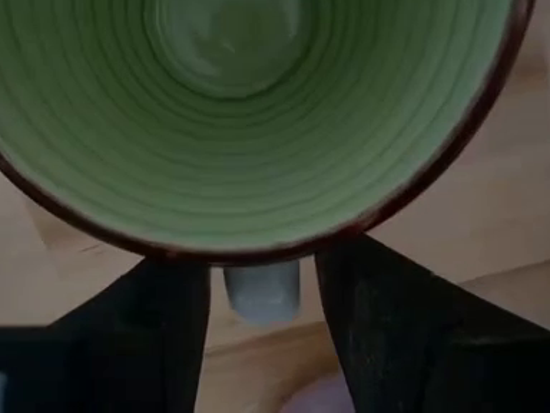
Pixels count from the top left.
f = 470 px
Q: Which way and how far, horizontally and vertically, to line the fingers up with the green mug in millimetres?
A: left: 12 and up: 36
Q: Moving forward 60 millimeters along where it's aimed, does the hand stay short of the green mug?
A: no
